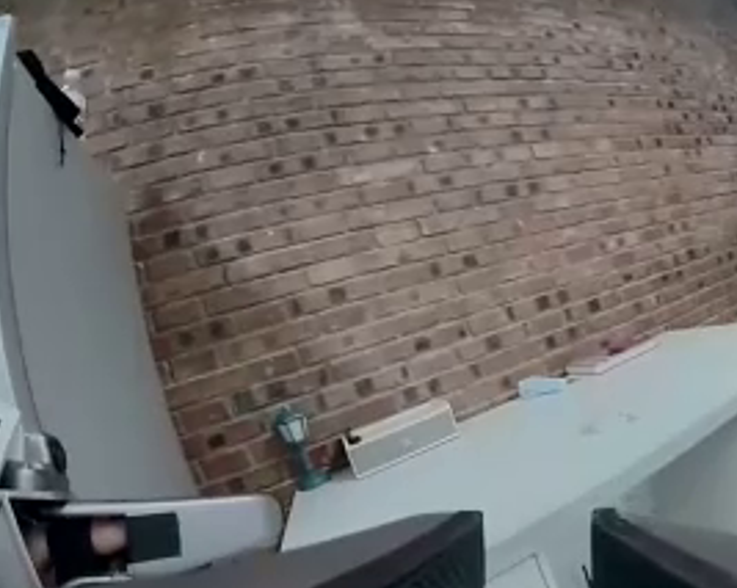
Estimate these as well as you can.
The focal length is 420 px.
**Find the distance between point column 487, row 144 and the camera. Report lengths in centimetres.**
I'd estimate 119.4 centimetres.

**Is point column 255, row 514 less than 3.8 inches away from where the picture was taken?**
no

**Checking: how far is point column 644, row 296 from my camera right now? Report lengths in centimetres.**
I'd say 118.4 centimetres.

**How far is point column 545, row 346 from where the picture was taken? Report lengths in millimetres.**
1114 millimetres from the camera.

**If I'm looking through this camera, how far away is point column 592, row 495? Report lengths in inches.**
Approximately 17.3 inches.

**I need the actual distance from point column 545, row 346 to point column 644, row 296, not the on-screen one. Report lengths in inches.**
~17.5 inches

